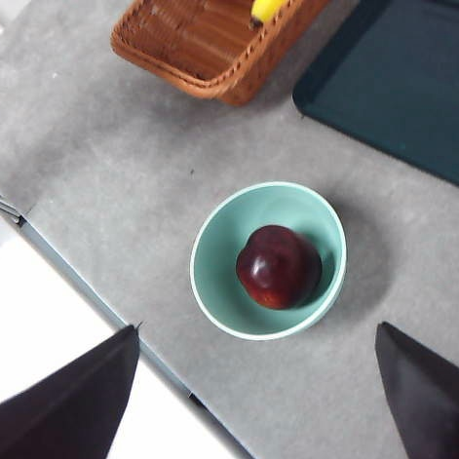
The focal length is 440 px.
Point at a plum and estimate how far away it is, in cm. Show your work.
Location: (277, 266)
Edges: (245, 247), (314, 291)
Size in the image = √((314 - 245)² + (291 - 247)²) = 82 px
Actual size ≈ 6.1 cm
Depth = focal length × actual size / size in the image = 440 × 6.1 / 82 = 32.7 cm
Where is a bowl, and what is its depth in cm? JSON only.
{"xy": [215, 283], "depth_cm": 34.8}
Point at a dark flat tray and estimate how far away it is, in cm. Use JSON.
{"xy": [444, 96], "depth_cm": 36.6}
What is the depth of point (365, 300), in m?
0.33
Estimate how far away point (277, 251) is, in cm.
30.9
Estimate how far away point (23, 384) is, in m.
0.41
